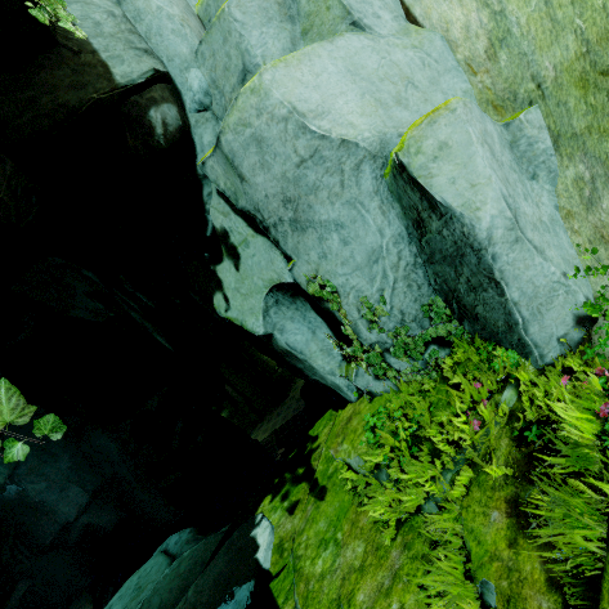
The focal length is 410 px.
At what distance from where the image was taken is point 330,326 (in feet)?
21.6

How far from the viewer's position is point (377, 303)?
17.3 ft

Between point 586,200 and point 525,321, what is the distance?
4.91ft

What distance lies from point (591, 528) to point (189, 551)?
11.1 m

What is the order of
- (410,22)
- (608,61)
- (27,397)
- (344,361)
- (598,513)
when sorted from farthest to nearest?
1. (27,397)
2. (344,361)
3. (410,22)
4. (608,61)
5. (598,513)

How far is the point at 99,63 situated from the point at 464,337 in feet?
17.6

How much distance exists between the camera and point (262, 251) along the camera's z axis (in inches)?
236

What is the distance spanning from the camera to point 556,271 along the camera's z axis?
405 cm

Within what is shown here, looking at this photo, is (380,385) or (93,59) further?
(380,385)

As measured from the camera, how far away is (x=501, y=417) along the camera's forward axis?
446cm

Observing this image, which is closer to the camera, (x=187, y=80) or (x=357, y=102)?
(x=357, y=102)

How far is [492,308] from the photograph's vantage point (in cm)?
446

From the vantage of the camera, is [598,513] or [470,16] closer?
[598,513]

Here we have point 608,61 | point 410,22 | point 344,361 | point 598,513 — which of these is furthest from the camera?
point 344,361

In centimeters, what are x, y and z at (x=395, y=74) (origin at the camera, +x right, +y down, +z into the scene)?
(110, -276, 460)

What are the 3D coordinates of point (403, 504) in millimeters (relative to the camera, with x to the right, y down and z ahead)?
(1075, 2090, 4515)

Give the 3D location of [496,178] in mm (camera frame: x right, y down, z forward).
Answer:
(1873, -1232, 3764)

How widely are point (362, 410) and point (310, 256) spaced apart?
2.65m

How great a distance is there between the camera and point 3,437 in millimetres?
19290

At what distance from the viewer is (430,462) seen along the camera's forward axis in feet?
15.5

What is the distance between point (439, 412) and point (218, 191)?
434cm

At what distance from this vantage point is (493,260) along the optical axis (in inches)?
156

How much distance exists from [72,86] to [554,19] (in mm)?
5195
